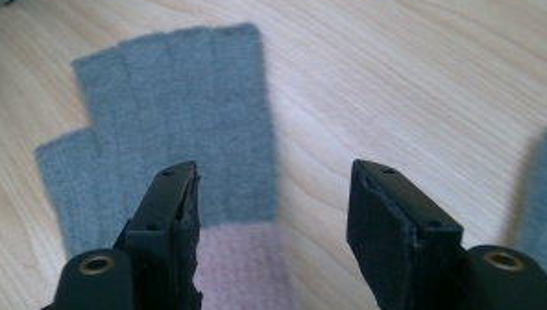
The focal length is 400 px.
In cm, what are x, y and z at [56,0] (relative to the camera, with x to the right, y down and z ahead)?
(-12.3, -8.8, 21.9)

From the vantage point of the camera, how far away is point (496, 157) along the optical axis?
0.176m

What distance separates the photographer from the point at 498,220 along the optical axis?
0.166 meters

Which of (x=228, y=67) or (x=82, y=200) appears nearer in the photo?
(x=82, y=200)

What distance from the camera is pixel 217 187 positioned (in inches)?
6.53

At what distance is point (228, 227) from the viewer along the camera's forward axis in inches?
6.11

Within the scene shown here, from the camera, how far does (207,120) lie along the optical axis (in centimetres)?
17.9

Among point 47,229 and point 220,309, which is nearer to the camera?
point 220,309

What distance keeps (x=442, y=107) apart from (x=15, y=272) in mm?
201

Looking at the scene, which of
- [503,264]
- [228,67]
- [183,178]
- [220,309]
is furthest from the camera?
[228,67]

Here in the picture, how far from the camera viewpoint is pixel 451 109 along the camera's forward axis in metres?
0.185

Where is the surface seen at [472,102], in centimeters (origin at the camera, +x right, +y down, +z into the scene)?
(8.7, -2.3, 18.6)

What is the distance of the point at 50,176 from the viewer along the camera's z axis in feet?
0.569

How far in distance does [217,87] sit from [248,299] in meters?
0.096

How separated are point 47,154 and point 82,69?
0.046 meters

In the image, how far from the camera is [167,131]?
0.177 m

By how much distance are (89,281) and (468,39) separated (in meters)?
0.197

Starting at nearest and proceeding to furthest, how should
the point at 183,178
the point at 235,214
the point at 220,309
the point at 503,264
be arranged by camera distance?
the point at 503,264
the point at 183,178
the point at 220,309
the point at 235,214

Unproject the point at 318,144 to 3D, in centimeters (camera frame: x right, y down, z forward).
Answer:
(2.0, -0.4, 18.1)

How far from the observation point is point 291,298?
14.4 cm

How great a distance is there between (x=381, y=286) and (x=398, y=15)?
0.158 meters

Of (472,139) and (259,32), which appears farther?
(259,32)

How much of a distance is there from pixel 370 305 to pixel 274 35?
13.2 cm
